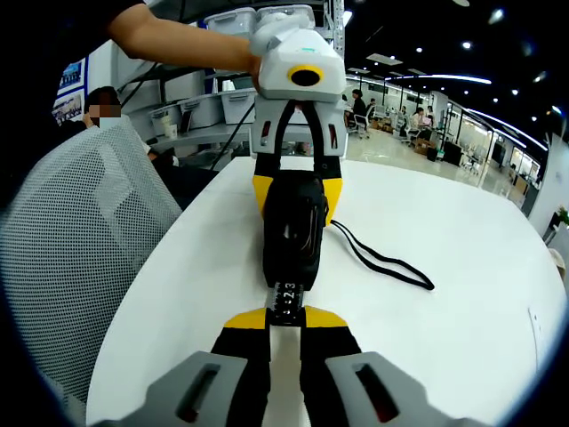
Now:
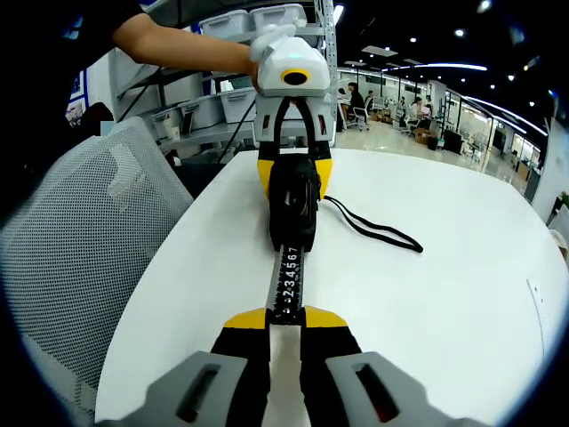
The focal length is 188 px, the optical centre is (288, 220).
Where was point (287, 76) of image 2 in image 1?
[296, 74]
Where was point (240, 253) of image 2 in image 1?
[230, 280]
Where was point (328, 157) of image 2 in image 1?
[338, 175]
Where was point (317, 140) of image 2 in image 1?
[326, 155]
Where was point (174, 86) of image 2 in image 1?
[176, 83]
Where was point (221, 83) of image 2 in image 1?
[224, 82]
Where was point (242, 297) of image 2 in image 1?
hidden
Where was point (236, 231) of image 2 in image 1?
[227, 253]
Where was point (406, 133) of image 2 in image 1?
[406, 143]
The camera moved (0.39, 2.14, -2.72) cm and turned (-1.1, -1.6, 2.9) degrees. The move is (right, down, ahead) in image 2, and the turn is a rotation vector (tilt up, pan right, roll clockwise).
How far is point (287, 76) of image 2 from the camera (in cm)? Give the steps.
Same point in image 1: (296, 74)
Lens distortion: too large to triangulate
Depth by eye ≈ 14.4 cm
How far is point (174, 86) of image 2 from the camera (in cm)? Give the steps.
Same point in image 1: (176, 83)
Lens distortion: too large to triangulate
Depth by eye ≈ 130.4 cm
